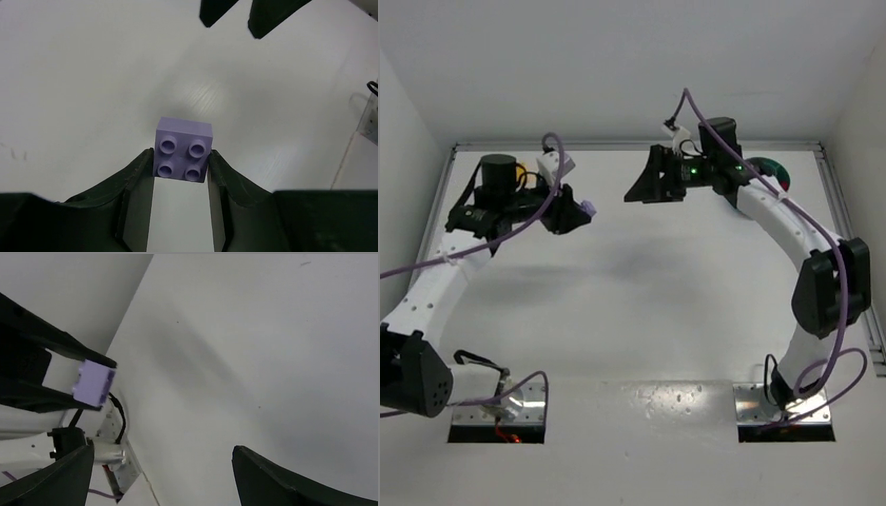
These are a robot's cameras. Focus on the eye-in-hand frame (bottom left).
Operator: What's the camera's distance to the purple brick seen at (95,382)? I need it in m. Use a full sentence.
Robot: The purple brick seen at (95,382) has a depth from the camera of 0.203 m.
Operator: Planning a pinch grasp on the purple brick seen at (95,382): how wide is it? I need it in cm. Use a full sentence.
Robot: Measured across, the purple brick seen at (95,382) comes to 2.5 cm.
